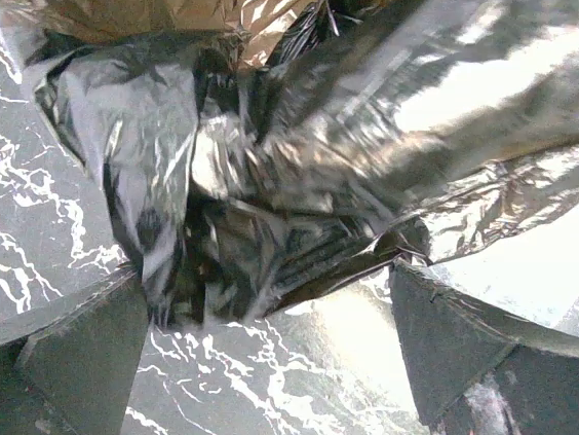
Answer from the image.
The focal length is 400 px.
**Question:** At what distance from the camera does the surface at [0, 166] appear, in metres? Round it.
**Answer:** The depth is 0.47 metres.

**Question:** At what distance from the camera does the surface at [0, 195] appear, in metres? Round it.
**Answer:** The depth is 0.47 metres.

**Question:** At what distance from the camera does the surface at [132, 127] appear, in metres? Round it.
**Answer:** The depth is 0.09 metres.

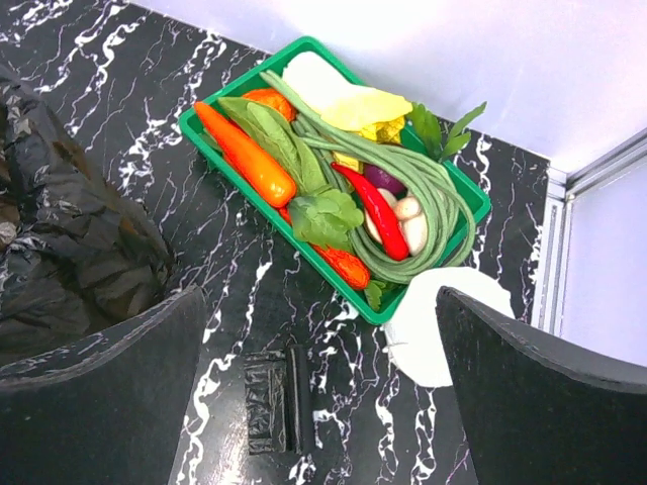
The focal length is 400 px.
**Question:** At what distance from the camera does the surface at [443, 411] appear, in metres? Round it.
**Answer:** The depth is 0.51 metres.

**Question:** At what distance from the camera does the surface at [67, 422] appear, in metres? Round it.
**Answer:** The depth is 0.07 metres.

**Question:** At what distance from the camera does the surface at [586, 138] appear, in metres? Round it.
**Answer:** The depth is 0.61 metres.

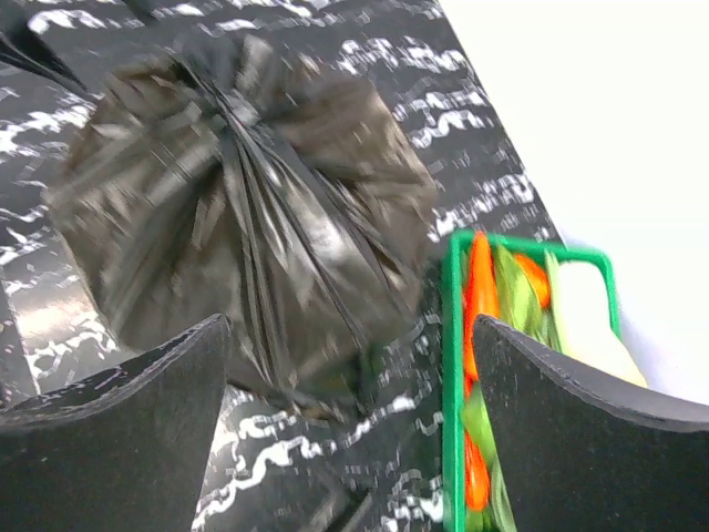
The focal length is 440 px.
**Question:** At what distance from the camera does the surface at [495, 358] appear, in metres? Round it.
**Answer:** The depth is 0.13 metres.

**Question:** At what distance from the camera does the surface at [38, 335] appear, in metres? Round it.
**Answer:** The depth is 0.46 metres.

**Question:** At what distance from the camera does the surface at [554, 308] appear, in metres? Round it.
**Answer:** The depth is 0.54 metres.

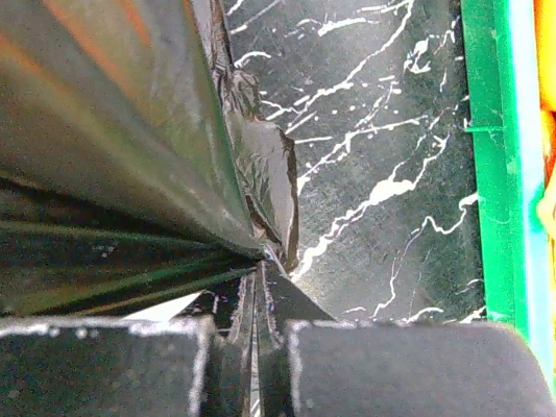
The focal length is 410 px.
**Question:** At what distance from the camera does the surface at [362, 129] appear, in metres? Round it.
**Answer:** The depth is 0.24 metres.

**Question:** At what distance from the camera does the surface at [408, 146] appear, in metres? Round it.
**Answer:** The depth is 0.25 metres.

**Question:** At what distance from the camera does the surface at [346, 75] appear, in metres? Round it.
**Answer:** The depth is 0.24 metres.

